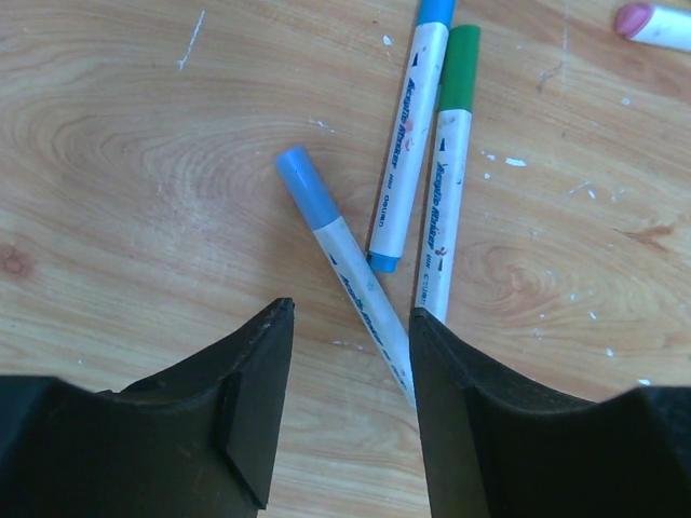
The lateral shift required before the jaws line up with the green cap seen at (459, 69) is four centimetres to the right.
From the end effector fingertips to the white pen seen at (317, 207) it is four centimetres.
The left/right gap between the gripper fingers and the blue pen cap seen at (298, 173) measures two centimetres to the left.
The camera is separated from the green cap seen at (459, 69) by sixteen centimetres.
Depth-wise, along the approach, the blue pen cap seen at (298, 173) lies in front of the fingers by four centimetres.
